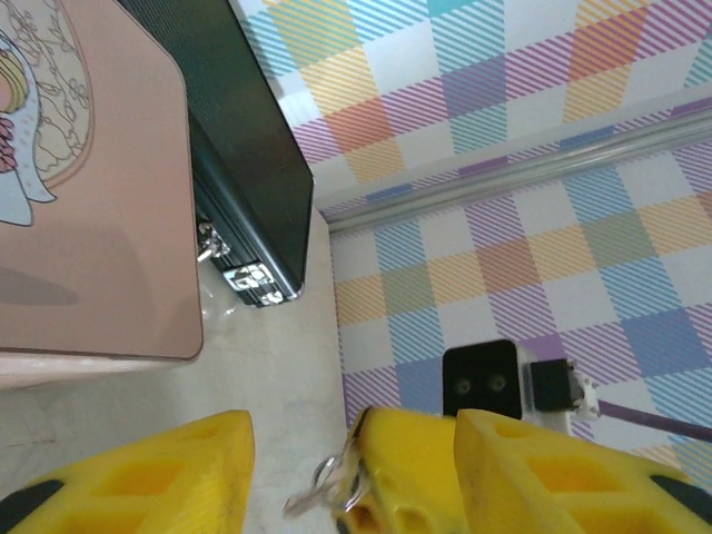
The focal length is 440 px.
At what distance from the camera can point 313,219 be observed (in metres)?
0.745

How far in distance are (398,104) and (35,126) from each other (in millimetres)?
556

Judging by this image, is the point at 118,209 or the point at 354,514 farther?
the point at 118,209

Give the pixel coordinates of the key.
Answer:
[325, 486]

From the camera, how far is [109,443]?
25.0 centimetres

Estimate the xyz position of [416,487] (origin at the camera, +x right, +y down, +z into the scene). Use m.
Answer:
(0.018, 0.059, 0.117)

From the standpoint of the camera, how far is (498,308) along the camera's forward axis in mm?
722

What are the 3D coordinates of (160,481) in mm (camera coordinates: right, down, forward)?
(-31, 35, 72)

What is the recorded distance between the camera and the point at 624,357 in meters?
0.634

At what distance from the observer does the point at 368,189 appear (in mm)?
810

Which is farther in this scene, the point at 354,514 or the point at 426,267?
the point at 426,267

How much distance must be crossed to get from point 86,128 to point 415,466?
174 mm

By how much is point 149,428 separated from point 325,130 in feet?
1.664

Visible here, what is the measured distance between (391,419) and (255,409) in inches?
12.36

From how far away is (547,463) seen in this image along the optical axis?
0.071 meters

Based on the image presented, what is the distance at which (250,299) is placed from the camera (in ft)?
1.382

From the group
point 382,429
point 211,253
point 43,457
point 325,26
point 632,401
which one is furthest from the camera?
point 632,401

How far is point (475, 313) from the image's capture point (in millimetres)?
730
